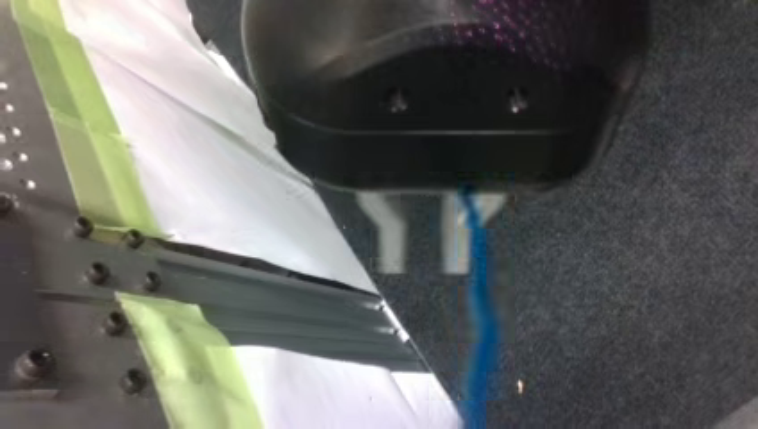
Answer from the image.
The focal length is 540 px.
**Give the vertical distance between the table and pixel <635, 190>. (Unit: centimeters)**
25.4

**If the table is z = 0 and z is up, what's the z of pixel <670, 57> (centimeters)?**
35.6

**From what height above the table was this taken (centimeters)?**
16.8

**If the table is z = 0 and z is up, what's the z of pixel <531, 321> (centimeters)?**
10.6

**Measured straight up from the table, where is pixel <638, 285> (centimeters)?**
19.9

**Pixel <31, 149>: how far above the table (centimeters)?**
0.0

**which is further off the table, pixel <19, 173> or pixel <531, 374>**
pixel <531, 374>

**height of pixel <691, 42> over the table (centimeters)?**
37.6

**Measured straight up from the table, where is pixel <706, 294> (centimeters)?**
23.5

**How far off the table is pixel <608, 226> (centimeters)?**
21.6

